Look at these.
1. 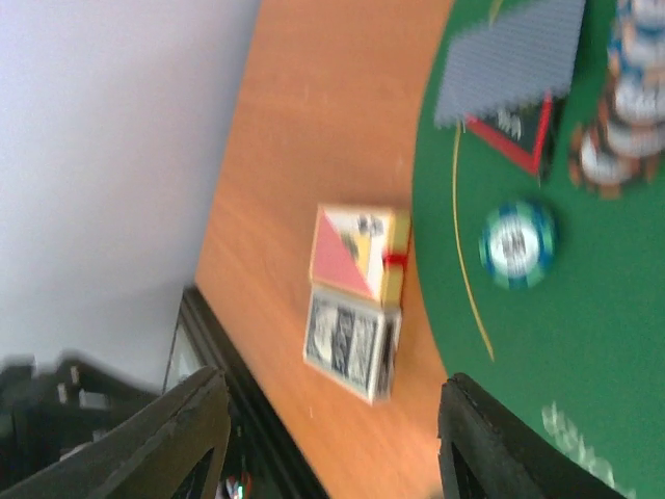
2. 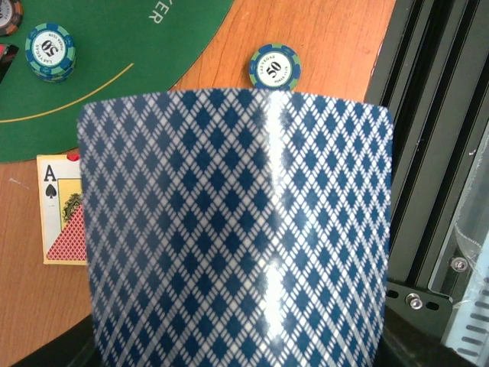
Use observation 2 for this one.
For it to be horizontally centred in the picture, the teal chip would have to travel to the right.
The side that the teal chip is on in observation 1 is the right.
